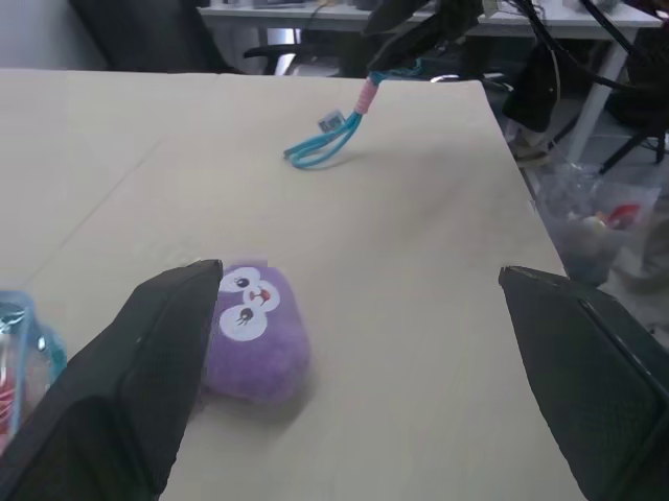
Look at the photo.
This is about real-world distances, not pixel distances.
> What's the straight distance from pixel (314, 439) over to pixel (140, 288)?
170 mm
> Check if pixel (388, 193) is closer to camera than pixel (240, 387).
no
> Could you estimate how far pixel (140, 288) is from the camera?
77 mm
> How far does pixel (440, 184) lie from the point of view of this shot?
410 mm
